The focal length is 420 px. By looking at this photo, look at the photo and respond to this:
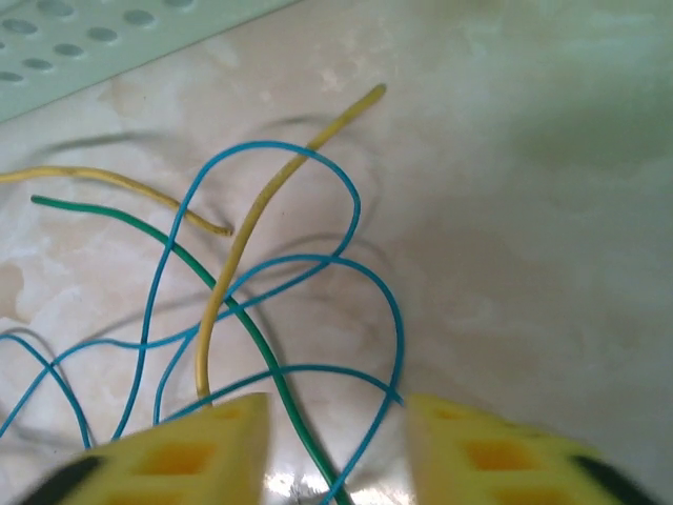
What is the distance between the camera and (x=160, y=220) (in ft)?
0.483

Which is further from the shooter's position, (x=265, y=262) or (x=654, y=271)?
(x=265, y=262)

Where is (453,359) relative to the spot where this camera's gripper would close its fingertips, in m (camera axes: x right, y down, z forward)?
(0.031, -0.008, 0.018)

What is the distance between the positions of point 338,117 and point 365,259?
1.73 inches

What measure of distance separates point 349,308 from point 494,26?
0.286ft

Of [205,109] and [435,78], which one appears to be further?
[205,109]

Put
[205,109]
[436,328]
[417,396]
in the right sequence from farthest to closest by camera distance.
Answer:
[205,109] → [436,328] → [417,396]

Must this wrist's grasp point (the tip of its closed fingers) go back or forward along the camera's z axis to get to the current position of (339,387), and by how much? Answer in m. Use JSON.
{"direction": "forward", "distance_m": 0.028}

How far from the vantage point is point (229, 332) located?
136mm

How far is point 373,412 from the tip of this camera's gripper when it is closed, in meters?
0.028

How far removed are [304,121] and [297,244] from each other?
0.126 feet

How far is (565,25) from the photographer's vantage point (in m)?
0.104

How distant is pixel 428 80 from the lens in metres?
0.116

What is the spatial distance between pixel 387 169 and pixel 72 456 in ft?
0.526

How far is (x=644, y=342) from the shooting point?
0.096 metres

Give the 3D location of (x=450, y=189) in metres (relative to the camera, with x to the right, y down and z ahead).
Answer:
(0.031, -0.018, 0.113)

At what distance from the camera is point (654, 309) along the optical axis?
0.314ft

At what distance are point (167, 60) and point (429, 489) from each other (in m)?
0.156

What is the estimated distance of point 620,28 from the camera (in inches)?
3.94

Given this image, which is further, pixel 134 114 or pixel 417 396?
pixel 134 114

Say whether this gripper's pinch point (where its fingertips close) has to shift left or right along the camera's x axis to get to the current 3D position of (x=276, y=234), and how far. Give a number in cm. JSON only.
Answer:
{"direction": "left", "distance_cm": 2.0}

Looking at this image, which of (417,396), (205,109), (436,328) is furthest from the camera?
(205,109)

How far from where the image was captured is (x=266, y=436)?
0.090 meters

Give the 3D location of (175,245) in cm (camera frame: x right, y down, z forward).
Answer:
(-5.6, -0.4, 14.3)

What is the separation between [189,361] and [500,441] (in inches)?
4.13

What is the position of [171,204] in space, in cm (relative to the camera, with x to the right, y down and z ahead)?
(-5.8, -1.8, 14.5)

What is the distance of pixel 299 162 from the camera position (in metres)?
0.128
